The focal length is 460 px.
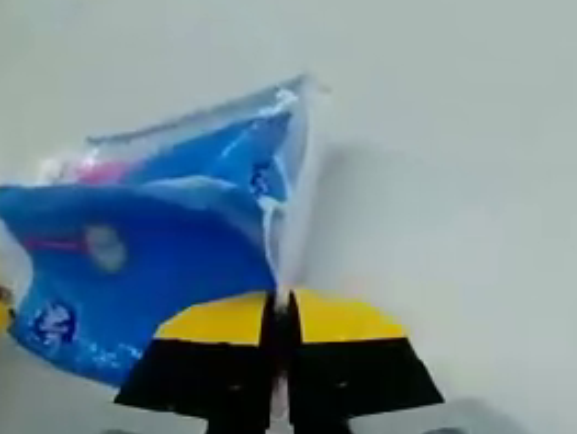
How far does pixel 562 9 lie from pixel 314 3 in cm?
12.5

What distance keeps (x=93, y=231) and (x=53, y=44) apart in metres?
0.232

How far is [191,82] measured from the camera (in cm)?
22.4

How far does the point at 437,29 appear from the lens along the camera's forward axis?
181mm

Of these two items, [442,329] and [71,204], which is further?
[71,204]

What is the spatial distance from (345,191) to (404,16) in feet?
0.301

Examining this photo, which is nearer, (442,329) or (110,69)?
(442,329)

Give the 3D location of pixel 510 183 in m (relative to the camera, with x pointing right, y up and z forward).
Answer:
(0.072, 0.007, 0.141)

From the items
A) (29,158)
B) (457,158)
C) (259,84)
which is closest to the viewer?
(457,158)

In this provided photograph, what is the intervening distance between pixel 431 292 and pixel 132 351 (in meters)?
0.100

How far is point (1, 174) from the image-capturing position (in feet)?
0.821

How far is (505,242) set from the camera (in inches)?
5.25

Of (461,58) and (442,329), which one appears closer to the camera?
(442,329)

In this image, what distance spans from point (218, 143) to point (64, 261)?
0.081m

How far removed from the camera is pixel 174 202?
0.462 feet

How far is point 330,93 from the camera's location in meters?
0.187

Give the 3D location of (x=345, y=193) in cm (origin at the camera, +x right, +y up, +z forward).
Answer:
(2.0, 0.8, 16.3)

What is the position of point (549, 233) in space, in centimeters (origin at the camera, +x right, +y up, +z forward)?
(8.0, -1.0, 12.9)

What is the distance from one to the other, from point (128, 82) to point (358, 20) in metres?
0.134

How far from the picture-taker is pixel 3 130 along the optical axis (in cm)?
27.7

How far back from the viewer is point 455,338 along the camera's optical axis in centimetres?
12.7

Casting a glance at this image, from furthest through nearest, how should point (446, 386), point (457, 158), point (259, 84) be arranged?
1. point (259, 84)
2. point (457, 158)
3. point (446, 386)

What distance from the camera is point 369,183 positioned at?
0.161m
